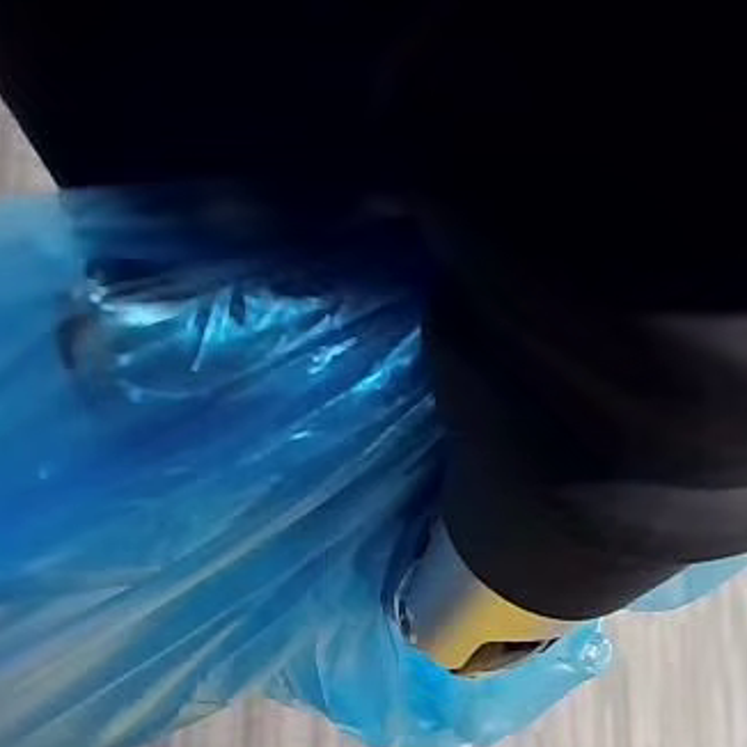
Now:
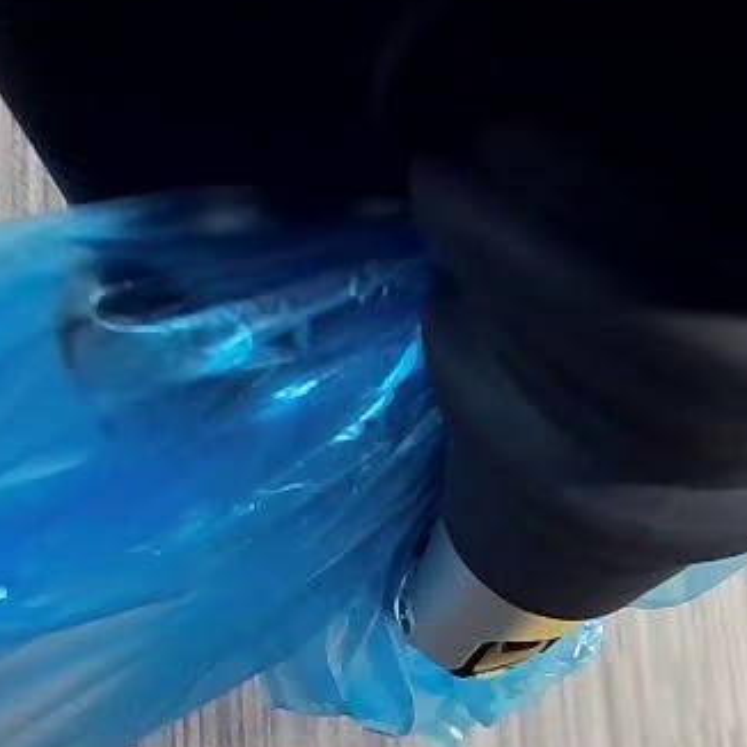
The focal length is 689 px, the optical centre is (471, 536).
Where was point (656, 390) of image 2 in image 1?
on the gripper
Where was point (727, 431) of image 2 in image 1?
on the gripper
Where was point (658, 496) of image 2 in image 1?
on the gripper
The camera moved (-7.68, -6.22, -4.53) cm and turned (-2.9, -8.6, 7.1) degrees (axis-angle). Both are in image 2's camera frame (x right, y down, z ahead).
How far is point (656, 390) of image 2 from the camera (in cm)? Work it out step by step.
Match in image 1: it moves with the camera, so can't triangulate
Depth: about 7.5 cm
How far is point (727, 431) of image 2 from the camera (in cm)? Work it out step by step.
Match in image 1: it moves with the camera, so can't triangulate
Depth: about 7.3 cm
